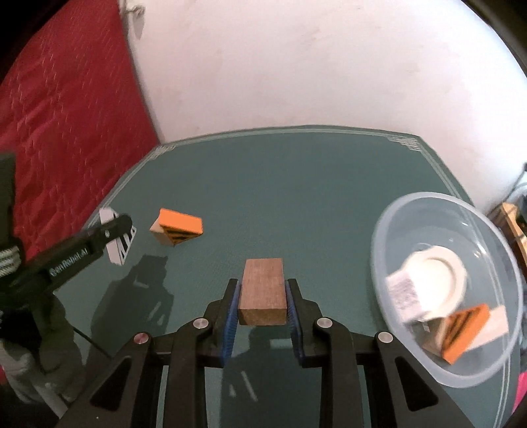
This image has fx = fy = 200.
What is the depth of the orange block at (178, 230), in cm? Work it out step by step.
Actual span ≈ 4.0 cm
Endpoints: (175, 244), (183, 213)
Apparent span = √((183 - 175)² + (244 - 213)²) = 32 px
Depth = focal length · actual span / apparent span = 200 · 4.0 / 32 = 25.0 cm
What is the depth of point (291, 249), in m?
0.216
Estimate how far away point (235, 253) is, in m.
0.223
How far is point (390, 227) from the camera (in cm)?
17.4
